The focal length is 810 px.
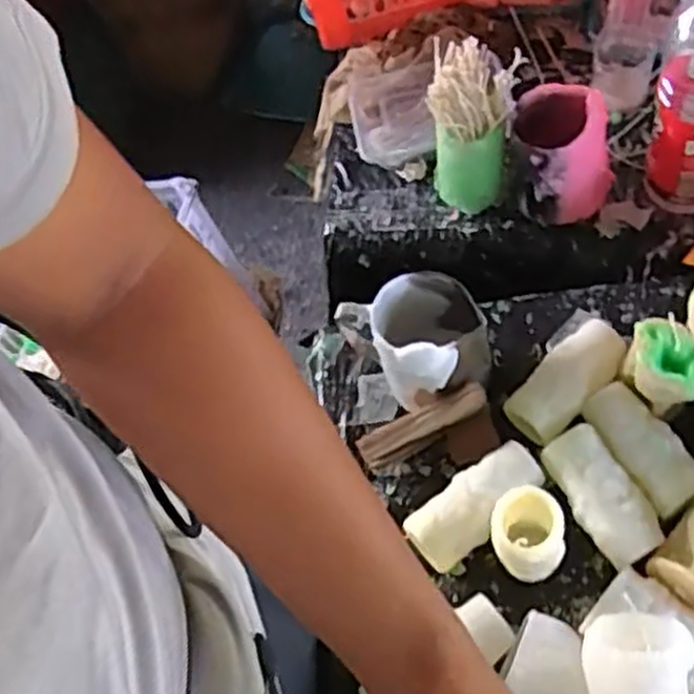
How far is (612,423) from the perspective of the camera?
0.628 m

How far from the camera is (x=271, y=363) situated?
1.277ft

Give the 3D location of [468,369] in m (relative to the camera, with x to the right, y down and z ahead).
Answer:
(0.101, 0.018, 0.646)

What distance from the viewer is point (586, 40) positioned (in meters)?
0.860

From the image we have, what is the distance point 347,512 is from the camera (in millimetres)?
384

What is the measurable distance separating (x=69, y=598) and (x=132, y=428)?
0.128 metres

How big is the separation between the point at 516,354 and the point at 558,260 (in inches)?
5.37

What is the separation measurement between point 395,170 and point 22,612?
64.1 cm

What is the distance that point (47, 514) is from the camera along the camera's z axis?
310 millimetres

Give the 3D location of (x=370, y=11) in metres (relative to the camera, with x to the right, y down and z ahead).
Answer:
(0.031, -0.359, 0.886)

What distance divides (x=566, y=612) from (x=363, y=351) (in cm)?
28.0

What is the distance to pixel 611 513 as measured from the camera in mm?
595

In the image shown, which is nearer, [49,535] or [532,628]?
[49,535]

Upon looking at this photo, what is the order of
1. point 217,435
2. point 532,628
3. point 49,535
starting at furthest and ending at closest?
point 532,628 → point 217,435 → point 49,535

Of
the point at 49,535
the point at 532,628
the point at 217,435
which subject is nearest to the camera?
the point at 49,535

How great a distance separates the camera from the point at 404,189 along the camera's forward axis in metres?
0.831

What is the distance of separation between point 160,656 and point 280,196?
1.407m

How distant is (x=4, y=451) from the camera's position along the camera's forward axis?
0.323 m

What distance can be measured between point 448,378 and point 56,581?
38.9cm

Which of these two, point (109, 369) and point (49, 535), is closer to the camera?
point (49, 535)

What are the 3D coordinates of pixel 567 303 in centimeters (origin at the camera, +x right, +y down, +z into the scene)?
(20.8, -4.0, 73.3)

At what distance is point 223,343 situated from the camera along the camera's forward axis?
15.11 inches
